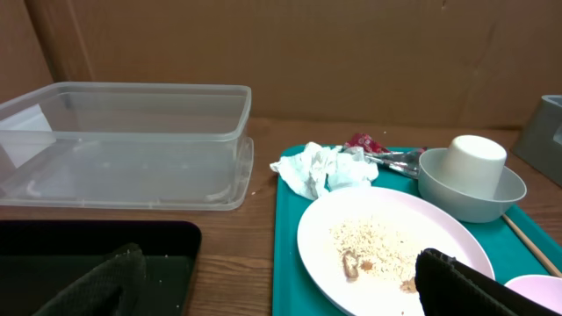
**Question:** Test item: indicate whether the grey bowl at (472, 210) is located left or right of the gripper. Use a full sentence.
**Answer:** With respect to the fingers, the grey bowl at (472, 210) is located on the right.

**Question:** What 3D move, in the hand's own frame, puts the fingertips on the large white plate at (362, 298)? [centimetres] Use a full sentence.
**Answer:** It's 7 centimetres right, 15 centimetres down and 10 centimetres forward in the gripper's frame.

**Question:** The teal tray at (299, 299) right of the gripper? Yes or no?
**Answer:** Yes.

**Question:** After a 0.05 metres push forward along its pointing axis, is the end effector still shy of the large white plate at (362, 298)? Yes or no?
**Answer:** Yes.

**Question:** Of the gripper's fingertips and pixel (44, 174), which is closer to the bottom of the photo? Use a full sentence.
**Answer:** The gripper's fingertips are closer to the bottom edge than pixel (44, 174).

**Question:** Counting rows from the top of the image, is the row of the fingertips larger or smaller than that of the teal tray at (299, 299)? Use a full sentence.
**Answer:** The row number is smaller for the fingertips.

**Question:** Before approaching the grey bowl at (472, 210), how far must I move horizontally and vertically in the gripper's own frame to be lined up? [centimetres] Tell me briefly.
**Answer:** Go 22 centimetres right and 12 centimetres down.

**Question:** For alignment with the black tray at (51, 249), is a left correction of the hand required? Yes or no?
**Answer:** Yes.

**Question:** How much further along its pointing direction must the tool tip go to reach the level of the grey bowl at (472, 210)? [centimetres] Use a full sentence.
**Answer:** Along the gripper's pointing direction, the grey bowl at (472, 210) lies ahead of the fingertips by 19 centimetres.

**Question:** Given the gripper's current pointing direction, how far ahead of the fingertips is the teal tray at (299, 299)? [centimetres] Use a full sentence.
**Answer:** The forward offset of the teal tray at (299, 299) from the gripper's fingertips along the tool axis is 10 centimetres.

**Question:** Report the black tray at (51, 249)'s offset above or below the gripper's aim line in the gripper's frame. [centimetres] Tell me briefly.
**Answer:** Move 14 centimetres down.

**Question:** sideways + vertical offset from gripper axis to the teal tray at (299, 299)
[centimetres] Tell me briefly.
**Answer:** Move the gripper 2 centimetres right and 15 centimetres down.

